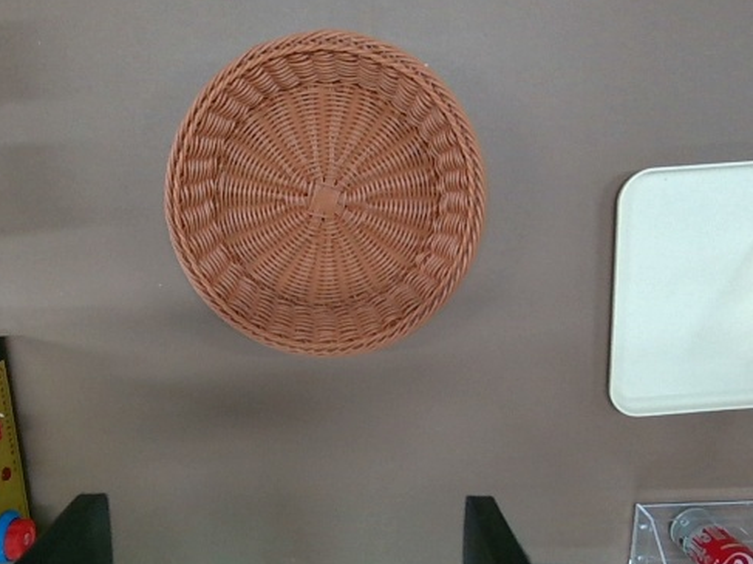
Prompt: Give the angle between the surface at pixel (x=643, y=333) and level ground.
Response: ~0 degrees

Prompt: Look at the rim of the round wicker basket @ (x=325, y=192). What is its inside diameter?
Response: ~27.3 centimeters

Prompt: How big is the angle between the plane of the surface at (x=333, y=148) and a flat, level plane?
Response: ~1 degree

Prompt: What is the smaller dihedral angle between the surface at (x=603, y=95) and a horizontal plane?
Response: ~0 degrees

